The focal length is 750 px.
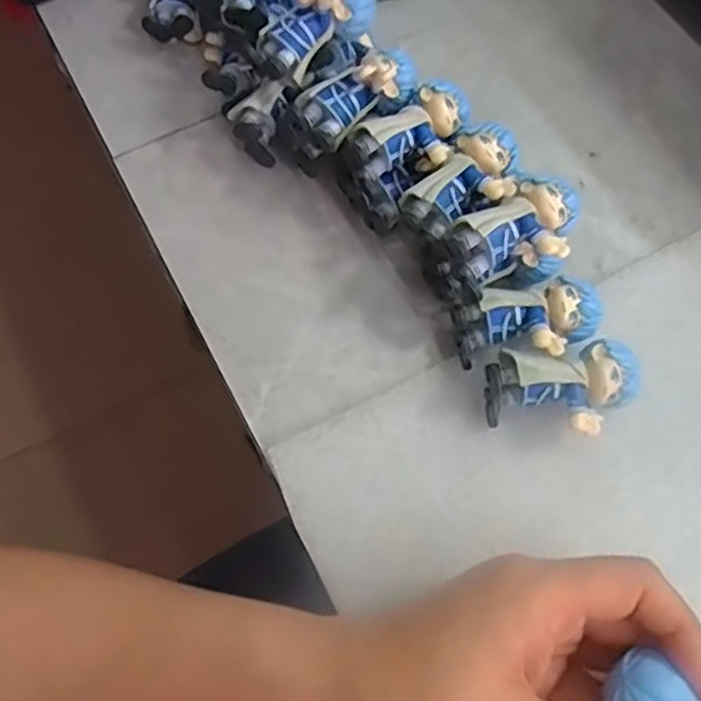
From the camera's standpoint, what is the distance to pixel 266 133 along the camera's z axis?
35.5 centimetres

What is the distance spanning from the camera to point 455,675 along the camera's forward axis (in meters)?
0.227

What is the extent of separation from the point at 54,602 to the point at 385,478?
12.9cm

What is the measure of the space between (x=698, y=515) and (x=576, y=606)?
0.329 feet

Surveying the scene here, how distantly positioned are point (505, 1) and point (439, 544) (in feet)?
0.976

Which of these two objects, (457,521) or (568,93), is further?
(568,93)

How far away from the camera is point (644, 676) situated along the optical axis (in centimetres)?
24.0

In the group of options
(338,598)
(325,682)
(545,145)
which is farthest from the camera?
(545,145)

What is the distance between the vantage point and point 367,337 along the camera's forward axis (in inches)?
13.20

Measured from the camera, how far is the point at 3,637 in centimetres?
27.2

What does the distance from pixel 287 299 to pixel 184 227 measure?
0.062 meters

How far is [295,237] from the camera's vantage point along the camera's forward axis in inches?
13.92

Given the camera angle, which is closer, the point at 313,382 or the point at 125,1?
the point at 313,382

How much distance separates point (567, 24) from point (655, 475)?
25.0cm

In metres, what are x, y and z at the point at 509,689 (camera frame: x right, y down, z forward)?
(0.047, 0.100, 0.232)

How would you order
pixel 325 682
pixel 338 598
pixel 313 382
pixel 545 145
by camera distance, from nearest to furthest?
pixel 325 682 → pixel 338 598 → pixel 313 382 → pixel 545 145

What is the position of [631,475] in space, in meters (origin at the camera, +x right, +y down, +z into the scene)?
(0.115, 0.051, 0.313)

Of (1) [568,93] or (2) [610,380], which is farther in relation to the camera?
(1) [568,93]

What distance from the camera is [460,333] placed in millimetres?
327

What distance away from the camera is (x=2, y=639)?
0.891 ft

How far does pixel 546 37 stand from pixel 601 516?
0.843 feet

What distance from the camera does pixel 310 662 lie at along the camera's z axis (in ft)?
0.794

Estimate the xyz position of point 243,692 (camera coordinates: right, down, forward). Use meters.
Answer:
(-0.033, 0.106, 0.243)
